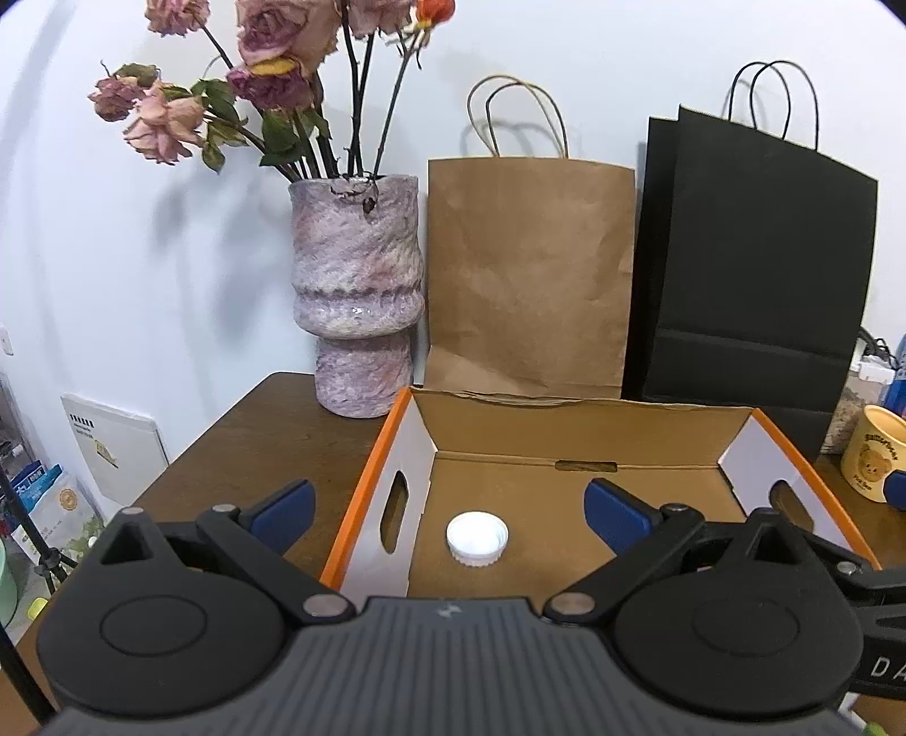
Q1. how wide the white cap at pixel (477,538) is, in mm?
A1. 42 millimeters

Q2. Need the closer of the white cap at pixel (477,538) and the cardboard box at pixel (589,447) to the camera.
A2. The white cap

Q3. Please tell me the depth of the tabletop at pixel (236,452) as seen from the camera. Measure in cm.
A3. 37.5 centimeters

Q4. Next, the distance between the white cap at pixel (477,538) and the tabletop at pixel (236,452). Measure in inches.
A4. 10.0 inches

